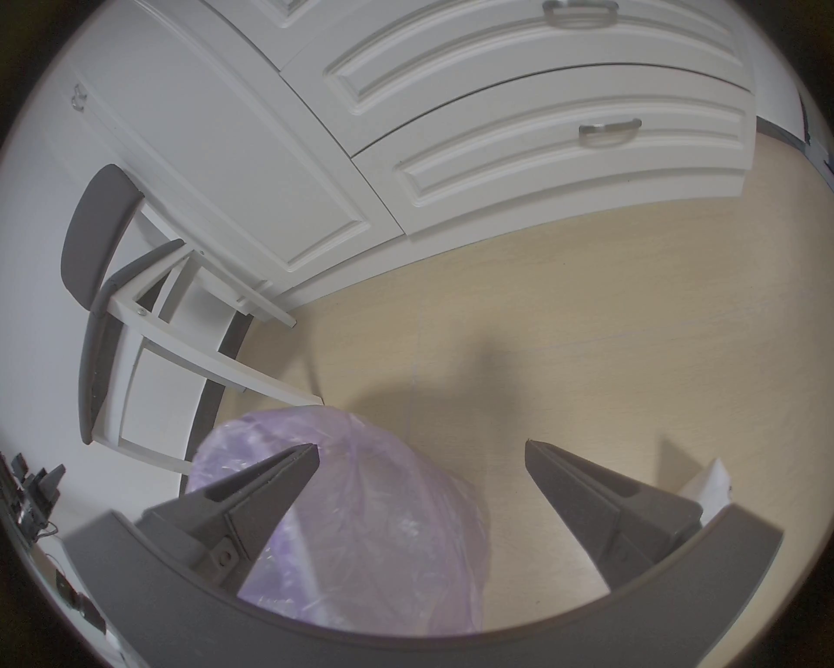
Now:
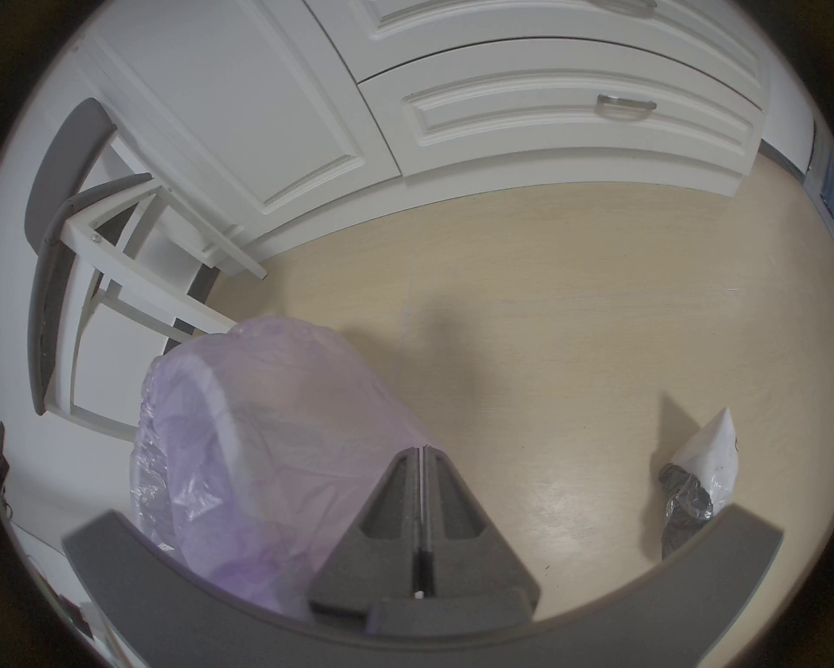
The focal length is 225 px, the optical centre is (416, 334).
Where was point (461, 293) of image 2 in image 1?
[463, 346]
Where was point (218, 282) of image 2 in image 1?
[252, 326]
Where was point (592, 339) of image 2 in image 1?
[587, 385]
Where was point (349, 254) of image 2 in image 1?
[366, 307]
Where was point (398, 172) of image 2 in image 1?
[401, 232]
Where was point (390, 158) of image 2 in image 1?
[392, 220]
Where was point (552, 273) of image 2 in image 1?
[549, 320]
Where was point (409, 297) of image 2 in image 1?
[418, 350]
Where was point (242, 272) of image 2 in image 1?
[273, 319]
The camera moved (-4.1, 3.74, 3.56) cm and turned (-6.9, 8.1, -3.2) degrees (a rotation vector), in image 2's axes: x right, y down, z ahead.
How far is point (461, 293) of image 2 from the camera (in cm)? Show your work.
Match in image 1: (463, 346)
Lens distortion: small
Without the rotation = (463, 346) rotated by (6.9, -8.1, 3.2) degrees = (431, 321)
Parallax in x = 431 - 461 = -30 px
Pixels from centre = 431 - 416 = 15 px
Depth = (focal length * move right - pixels from centre * move ahead) / parallax = (225 * (-4.1) - 15 * 3.56) / (-30) = (-922.5 - 53.4) / (-30) = -975.9 / (-30) = 32.5 cm
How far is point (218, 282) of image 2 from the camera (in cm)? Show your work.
Match in image 1: (252, 326)
Lens distortion: too large to triangulate
Depth ≈ 76.8 cm
